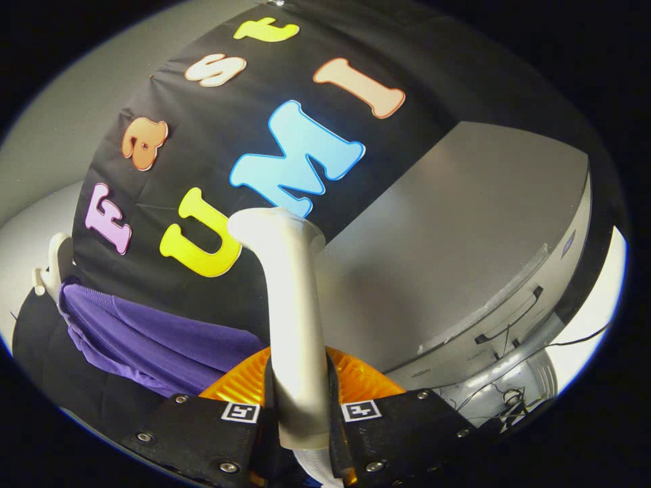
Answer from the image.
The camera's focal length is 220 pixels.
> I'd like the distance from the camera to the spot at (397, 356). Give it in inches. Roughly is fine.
Roughly 8 in
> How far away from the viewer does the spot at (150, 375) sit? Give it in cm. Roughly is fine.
Roughly 23 cm
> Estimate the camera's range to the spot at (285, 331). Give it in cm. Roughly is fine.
Roughly 11 cm
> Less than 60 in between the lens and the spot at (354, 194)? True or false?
True
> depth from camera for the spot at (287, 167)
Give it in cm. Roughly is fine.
Roughly 61 cm
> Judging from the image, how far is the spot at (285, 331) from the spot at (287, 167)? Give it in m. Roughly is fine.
Roughly 0.60 m
